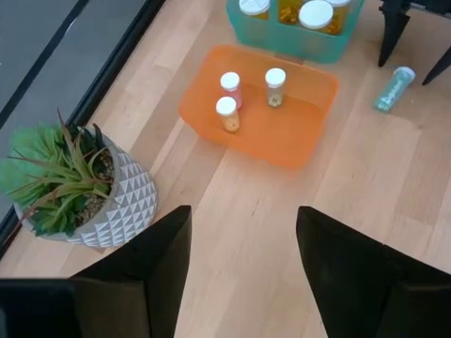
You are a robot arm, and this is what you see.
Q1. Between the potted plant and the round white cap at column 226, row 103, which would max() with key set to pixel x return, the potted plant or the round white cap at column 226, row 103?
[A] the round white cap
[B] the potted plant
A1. A

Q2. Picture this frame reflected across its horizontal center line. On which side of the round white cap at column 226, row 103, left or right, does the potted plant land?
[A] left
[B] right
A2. A

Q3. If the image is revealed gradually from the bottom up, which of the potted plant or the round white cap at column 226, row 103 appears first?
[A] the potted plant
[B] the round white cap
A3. A

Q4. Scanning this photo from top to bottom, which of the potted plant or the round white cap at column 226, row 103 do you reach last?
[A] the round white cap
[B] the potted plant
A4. B

